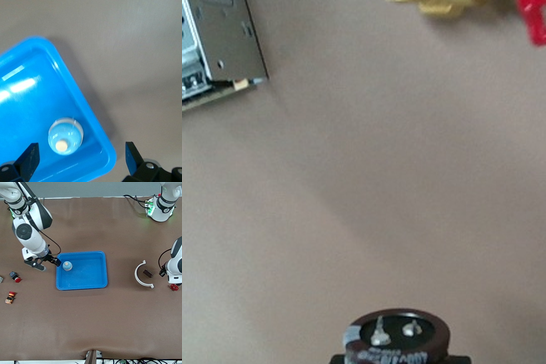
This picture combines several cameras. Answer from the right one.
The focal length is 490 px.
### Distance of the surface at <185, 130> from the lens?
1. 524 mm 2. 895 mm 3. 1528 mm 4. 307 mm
4

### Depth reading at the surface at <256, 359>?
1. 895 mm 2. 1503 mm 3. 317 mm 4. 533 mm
3

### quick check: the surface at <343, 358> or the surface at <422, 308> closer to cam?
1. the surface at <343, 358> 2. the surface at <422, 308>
1

